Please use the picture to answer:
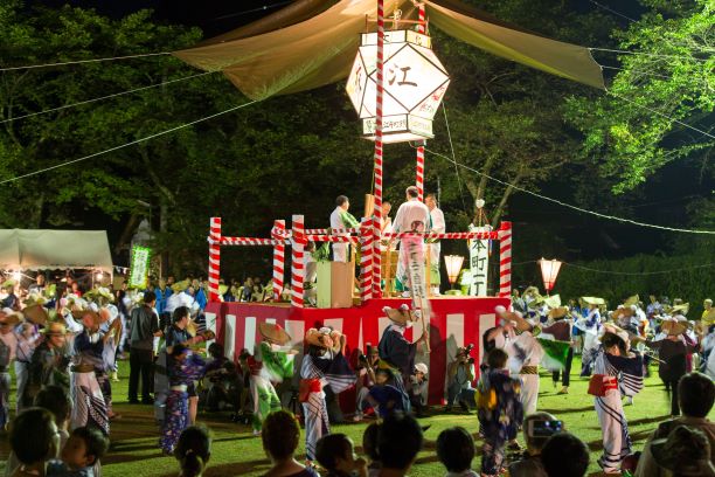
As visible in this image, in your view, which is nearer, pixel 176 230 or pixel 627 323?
pixel 627 323

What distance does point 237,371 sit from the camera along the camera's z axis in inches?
514

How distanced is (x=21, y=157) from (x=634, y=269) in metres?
21.9

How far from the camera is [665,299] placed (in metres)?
24.7

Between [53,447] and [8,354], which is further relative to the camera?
[8,354]

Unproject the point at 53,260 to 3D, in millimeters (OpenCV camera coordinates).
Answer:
(-9980, 709, 27984)

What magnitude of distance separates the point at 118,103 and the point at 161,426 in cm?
2401

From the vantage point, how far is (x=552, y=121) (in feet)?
92.8

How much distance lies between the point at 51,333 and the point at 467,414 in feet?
21.0

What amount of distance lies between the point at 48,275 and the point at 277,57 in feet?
64.7

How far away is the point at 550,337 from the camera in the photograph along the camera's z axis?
672 inches

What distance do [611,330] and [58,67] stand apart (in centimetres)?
2478

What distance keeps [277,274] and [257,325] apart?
5.71 feet

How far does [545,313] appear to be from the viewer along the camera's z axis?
2033 cm

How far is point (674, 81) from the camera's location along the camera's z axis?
2161cm

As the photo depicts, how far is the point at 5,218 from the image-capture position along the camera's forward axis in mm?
31516

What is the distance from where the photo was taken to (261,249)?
113 ft

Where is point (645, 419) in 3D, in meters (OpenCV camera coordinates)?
(4.28, 2.69, 12.70)

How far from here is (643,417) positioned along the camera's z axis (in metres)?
12.8

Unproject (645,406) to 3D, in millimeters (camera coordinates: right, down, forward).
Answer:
(4732, 2755, 14023)

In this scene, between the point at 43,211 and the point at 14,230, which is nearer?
the point at 14,230

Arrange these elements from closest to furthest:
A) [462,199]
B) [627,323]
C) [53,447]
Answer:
[53,447] < [627,323] < [462,199]

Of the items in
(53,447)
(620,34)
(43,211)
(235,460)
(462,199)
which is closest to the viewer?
(53,447)
